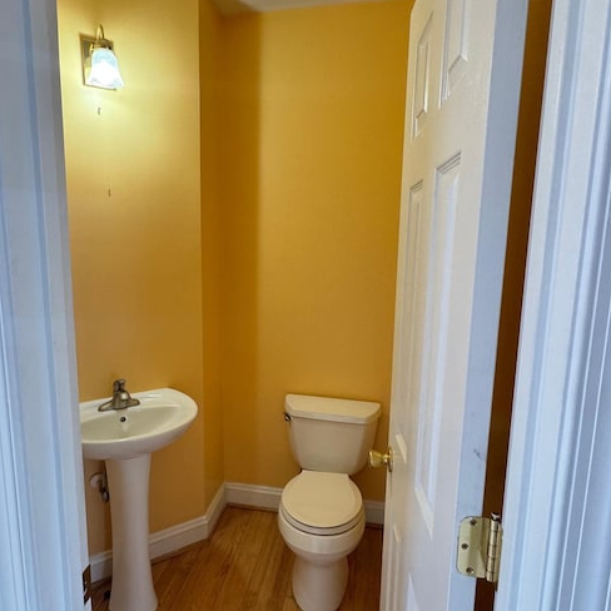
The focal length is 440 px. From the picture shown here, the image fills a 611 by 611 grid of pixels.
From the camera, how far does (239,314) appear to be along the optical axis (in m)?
2.27

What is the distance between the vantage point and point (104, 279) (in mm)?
1706

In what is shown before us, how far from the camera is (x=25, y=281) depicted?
0.57m

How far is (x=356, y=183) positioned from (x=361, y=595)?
1.82 m

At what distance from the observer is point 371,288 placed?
2159mm

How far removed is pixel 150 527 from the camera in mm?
1960

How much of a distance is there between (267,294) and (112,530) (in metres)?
1.24

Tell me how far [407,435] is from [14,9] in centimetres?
102

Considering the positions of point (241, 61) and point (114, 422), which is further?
point (241, 61)

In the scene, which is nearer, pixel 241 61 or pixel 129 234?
pixel 129 234

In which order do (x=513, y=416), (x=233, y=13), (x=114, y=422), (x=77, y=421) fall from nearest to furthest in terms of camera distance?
(x=513, y=416), (x=77, y=421), (x=114, y=422), (x=233, y=13)

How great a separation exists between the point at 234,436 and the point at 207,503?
37cm

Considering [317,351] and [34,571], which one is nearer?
[34,571]

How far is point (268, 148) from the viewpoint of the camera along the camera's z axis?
83.6 inches

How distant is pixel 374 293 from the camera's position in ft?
7.08

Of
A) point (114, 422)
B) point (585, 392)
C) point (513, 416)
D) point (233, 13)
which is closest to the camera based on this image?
point (585, 392)

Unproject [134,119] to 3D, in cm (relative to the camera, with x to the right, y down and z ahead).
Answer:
(-68, -73, 170)

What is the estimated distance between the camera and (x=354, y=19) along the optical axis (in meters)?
2.00

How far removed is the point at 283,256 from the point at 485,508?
1592 mm

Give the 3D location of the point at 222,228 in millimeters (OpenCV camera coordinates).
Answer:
(-425, -387, 2199)

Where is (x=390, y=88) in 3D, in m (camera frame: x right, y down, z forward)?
(0.37, -0.97, 2.02)

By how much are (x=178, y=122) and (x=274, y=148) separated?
50cm

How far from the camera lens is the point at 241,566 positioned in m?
1.98
